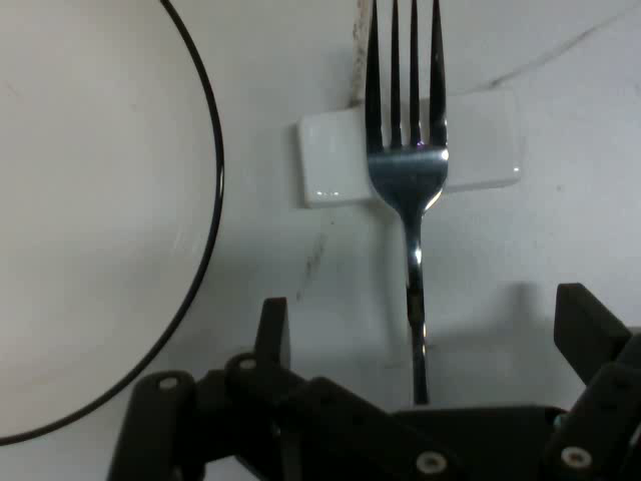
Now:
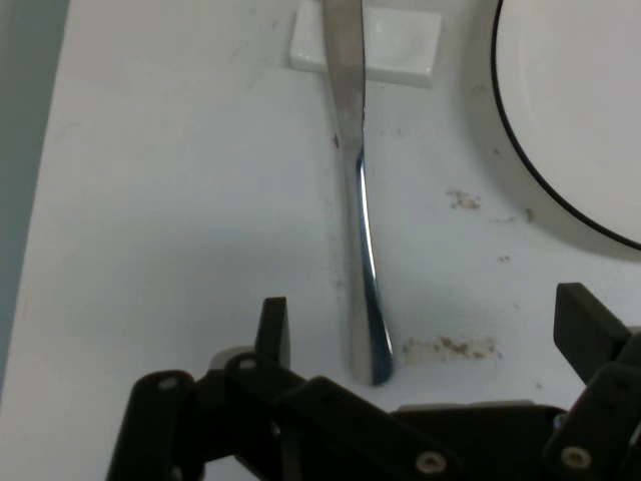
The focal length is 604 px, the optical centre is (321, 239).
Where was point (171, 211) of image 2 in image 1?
out of view
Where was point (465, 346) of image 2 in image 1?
out of view
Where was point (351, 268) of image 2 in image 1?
out of view
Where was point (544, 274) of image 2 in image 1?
out of view
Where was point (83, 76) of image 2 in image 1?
out of view
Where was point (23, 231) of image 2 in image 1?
out of view
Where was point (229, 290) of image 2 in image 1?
out of view
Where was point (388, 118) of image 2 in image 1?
out of view
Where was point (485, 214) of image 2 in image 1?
out of view
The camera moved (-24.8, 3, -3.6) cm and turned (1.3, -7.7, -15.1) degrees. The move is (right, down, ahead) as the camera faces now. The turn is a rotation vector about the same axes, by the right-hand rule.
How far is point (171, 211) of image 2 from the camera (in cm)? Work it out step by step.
Same point in image 1: out of view, so can't triangulate
Depth by eye ≈ 33.3 cm
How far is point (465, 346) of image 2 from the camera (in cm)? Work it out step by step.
Same point in image 1: out of view, so can't triangulate
Depth by eye ≈ 29.5 cm
